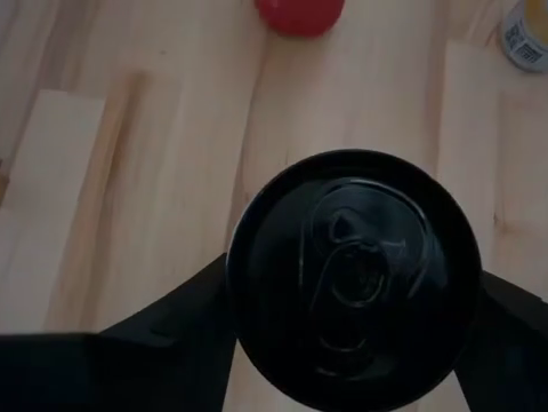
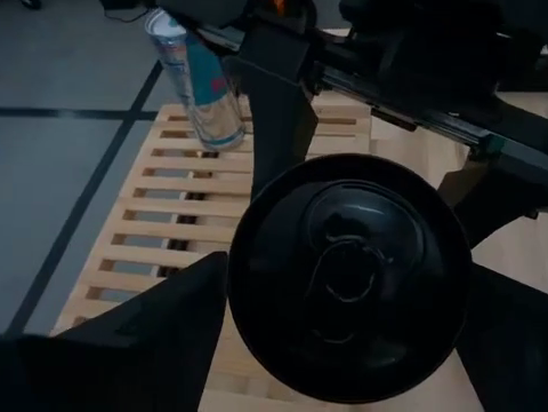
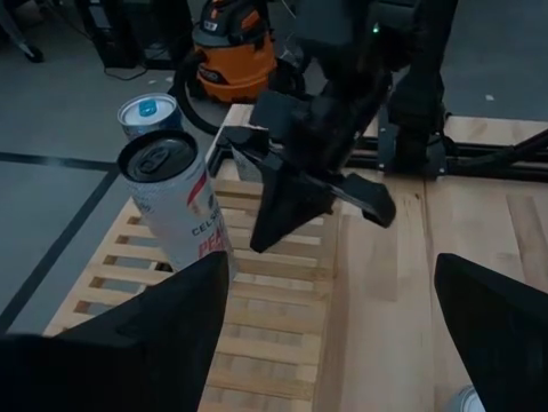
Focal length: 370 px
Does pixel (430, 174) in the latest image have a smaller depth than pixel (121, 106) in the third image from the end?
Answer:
no
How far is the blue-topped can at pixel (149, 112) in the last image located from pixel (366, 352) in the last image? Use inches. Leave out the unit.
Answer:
15.0
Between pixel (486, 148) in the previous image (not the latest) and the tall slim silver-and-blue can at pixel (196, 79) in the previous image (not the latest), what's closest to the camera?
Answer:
pixel (486, 148) in the previous image (not the latest)
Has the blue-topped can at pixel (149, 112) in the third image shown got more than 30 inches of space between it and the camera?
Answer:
no
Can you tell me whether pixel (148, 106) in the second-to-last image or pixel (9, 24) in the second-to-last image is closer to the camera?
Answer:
pixel (148, 106) in the second-to-last image
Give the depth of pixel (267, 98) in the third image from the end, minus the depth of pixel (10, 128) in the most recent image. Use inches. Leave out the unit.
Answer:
-92.1
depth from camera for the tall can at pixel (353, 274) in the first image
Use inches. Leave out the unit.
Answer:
3.3
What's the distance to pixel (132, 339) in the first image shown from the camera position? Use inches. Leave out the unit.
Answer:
2.4
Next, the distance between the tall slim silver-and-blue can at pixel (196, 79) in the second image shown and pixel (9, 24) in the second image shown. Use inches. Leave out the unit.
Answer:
141.7
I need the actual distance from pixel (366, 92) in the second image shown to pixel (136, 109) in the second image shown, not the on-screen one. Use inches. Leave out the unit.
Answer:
89.4
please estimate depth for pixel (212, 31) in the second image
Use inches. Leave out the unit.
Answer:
5.3
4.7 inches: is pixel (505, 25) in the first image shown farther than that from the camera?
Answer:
yes
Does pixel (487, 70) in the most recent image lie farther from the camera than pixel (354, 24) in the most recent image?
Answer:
yes
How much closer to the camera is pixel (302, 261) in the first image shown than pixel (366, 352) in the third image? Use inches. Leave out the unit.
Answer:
15.0
